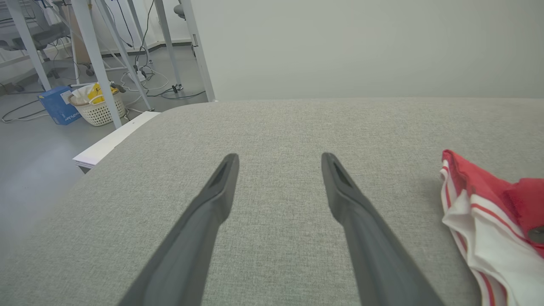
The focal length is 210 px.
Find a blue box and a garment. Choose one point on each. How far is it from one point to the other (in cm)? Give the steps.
Blue box: pixel (61, 109), depth ≈ 130.2 cm
Garment: pixel (494, 208), depth ≈ 15.3 cm
Gap across the image ≈ 158.1 cm
Depth gap = 130.2 − 15.3 = 114.9 cm
Total distance = √(gap across the image² + depth gap²) = √(158.1² + 114.9²) = 195.4 cm
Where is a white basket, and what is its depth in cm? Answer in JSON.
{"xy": [95, 111], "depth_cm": 124.9}
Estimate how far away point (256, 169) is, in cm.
25.8
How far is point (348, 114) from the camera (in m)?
0.349
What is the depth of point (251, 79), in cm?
67.2
